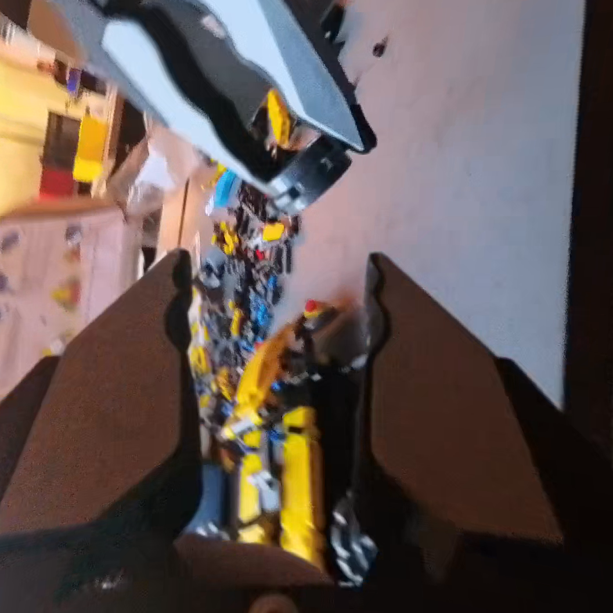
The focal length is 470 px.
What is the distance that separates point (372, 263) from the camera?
0.13 meters

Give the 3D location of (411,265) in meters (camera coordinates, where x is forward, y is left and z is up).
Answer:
(0.238, -0.052, 0.021)

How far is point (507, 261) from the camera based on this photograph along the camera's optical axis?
0.621 ft

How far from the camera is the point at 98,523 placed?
0.06m

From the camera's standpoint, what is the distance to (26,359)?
23.22 inches

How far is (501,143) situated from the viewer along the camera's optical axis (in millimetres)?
199

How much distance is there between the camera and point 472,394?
0.279ft

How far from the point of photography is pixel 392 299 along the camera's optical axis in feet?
0.36

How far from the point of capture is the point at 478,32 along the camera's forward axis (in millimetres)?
218

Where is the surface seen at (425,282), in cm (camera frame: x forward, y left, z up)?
(22.8, -5.6, 1.2)

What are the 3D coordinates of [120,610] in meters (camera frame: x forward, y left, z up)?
(0.050, 0.020, -0.033)

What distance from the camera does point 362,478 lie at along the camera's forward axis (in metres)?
0.08
